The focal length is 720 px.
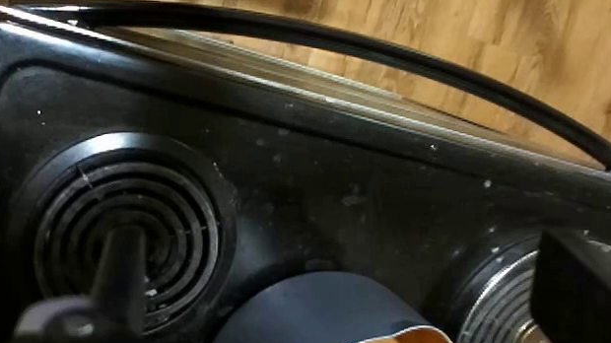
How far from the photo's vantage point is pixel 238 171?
0.590 meters

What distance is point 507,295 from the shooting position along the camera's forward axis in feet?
2.383

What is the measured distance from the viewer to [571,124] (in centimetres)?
78.1

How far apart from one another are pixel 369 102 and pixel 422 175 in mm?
80

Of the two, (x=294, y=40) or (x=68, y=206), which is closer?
(x=68, y=206)

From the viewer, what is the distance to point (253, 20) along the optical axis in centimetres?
62.3

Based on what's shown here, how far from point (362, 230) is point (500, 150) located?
145mm

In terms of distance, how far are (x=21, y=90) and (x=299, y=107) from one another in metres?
0.218

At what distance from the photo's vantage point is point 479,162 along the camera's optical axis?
0.673 m

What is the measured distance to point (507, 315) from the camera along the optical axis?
0.733 meters

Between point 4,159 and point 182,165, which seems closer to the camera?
point 4,159

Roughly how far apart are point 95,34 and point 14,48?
6.0cm

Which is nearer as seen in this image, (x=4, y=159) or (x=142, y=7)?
(x=4, y=159)

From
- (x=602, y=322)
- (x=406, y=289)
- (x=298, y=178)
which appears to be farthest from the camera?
(x=406, y=289)

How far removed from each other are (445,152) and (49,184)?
340 mm

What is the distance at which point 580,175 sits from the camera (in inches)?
28.89

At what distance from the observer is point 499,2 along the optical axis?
1785 millimetres

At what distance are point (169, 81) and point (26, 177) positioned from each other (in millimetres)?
131

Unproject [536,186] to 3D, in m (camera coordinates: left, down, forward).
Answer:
(-0.211, 0.014, 0.712)

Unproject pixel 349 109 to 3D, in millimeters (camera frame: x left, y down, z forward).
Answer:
(-35, -51, 609)

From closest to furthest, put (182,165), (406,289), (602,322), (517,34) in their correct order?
(602,322), (182,165), (406,289), (517,34)

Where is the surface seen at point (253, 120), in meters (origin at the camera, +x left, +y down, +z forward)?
(0.042, -0.041, 0.580)

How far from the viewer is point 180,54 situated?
1.825 ft
